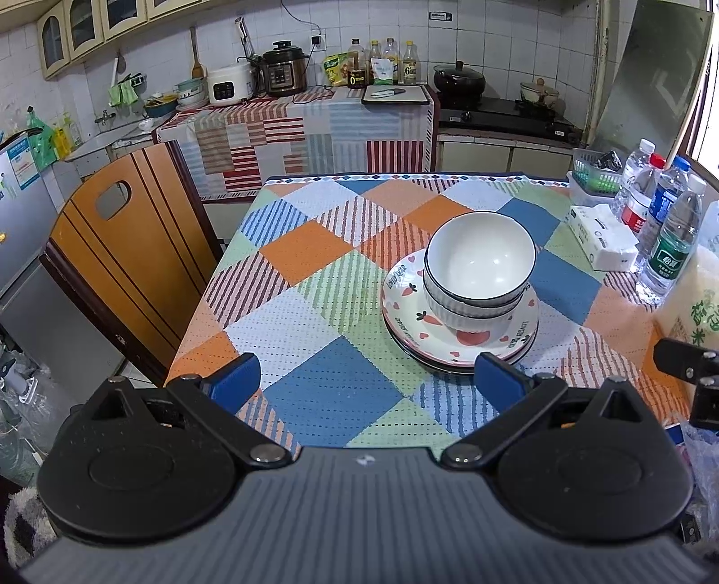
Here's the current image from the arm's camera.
**Which lies at a shorter distance from the camera: the surface at [452, 155] or the bowls at [479, 270]?**
The bowls at [479, 270]

**Give me the range from the camera to the surface at [282, 435]. (in mm)**
330 millimetres

**If you stretched a string from the bowls at [479, 270] straight to the surface at [124, 394], how long would it be? (in mm)**
345 millimetres

**Estimate how far from the lens the surface at [593, 402] is. (in mm)**
71 millimetres

**distance from camera to the surface at [104, 245]? (in mm)**
475 millimetres

**Can you estimate how far the surface at [104, 245] is from the surface at [531, 225]? (in mm)**
803 millimetres

